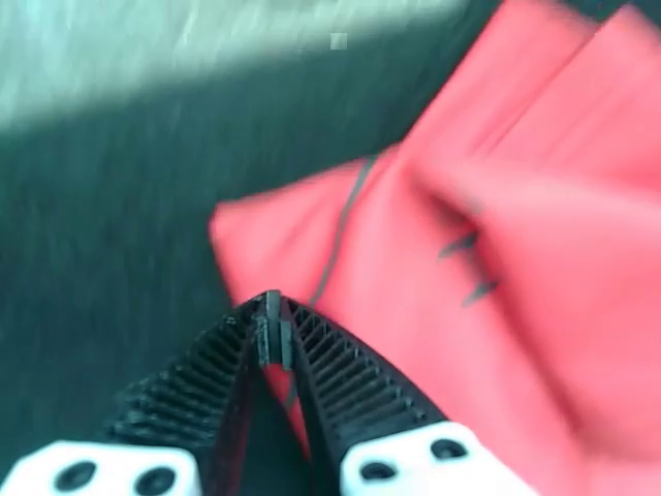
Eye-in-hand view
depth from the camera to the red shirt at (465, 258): 0.153 meters
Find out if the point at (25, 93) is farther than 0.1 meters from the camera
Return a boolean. true
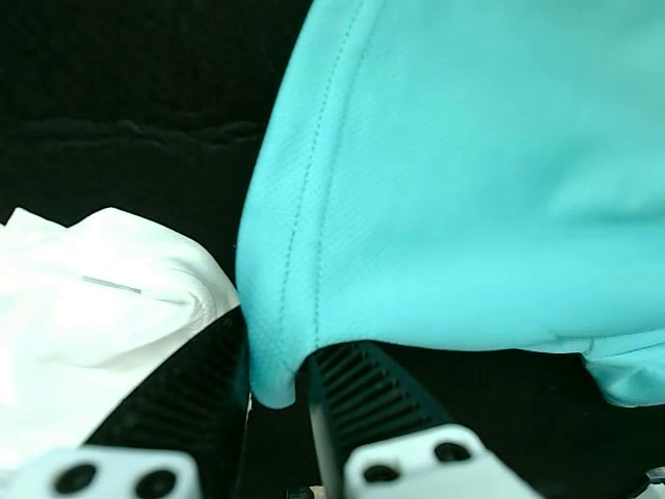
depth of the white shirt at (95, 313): 0.180 meters
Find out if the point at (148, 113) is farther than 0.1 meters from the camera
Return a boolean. true
